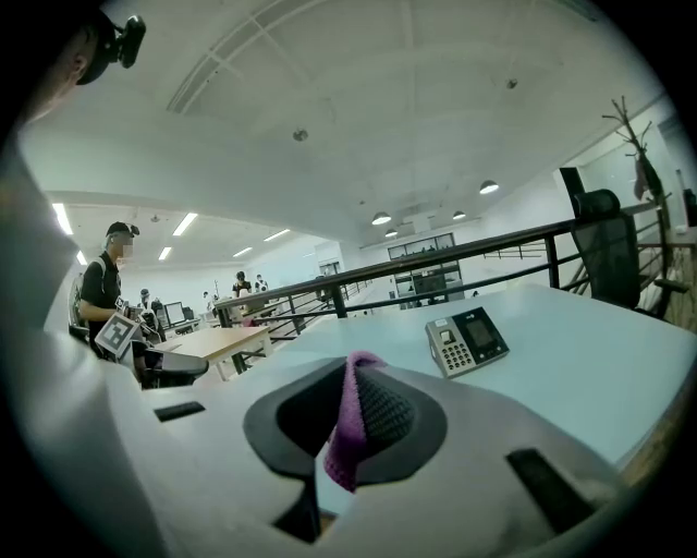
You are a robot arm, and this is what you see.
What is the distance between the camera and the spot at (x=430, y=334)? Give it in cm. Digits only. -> 33.5
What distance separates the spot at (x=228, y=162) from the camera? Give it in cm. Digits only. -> 183.9
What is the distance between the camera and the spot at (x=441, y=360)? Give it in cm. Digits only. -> 28.6
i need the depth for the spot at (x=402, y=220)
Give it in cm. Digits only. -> 594.8
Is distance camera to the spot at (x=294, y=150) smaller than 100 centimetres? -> no
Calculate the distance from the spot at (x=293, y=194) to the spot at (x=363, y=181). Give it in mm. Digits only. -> 1816
